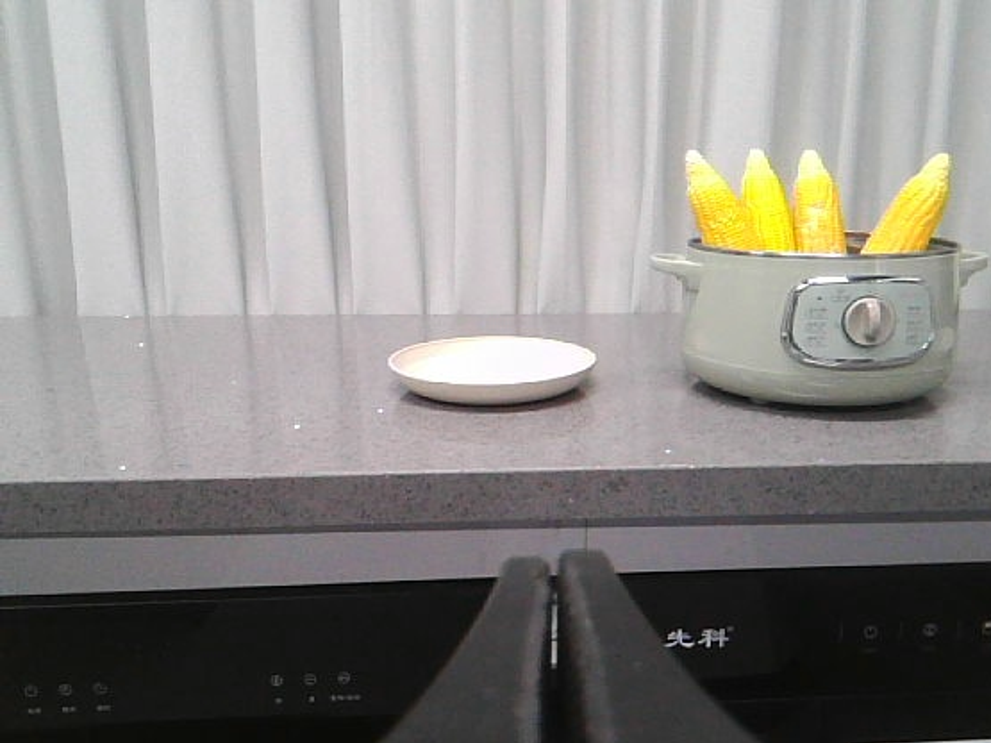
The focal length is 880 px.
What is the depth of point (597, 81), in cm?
116.0
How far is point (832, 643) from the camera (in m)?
0.680
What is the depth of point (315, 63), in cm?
113.7
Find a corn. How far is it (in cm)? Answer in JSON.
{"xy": [813, 200], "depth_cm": 86.7}
